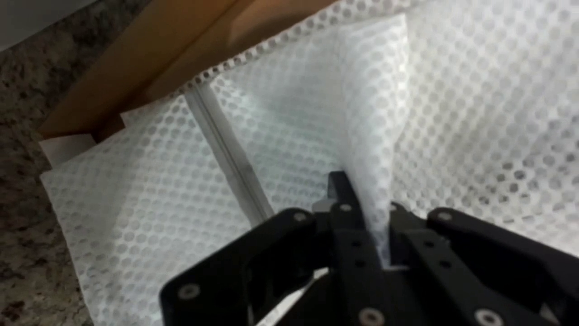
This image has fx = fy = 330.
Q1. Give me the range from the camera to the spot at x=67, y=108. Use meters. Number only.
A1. 0.212

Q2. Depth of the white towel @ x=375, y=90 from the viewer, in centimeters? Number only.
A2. 13.8

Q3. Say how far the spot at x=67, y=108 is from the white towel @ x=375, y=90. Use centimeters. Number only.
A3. 19.3

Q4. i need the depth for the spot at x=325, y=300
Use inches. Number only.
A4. 3.3

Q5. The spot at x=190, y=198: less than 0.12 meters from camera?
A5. no

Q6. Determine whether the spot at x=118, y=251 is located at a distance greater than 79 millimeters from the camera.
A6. yes

